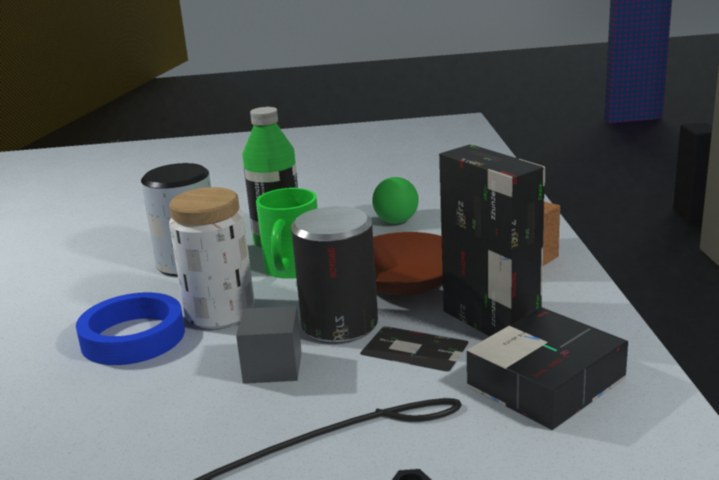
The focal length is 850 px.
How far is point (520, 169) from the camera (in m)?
0.706
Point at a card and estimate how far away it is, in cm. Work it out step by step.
Location: (415, 348)
Opposite edges: (370, 340), (459, 356)
Span in pixels = √((459 − 370)² + (356 − 340)²) = 90 px
Actual span ≈ 8.5 cm
Depth = focal length × actual span / span in pixels = 850 × 8.5 / 90 = 80.3 cm
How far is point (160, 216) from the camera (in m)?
0.908
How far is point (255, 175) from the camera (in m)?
0.958
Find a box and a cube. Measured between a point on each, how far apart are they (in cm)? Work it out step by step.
Box: pixel (547, 366), depth ≈ 65.8 cm
Cube: pixel (269, 344), depth ≈ 71.5 cm
Offset across the image ≈ 22.3 cm
Depth offset = 71.5 − 65.8 = 5.7 cm
Total distance = √(offset across the image² + depth offset²) = √(22.3² + 5.7²) = 23.0 cm
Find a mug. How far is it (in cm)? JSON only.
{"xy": [281, 227], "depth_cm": 87.1}
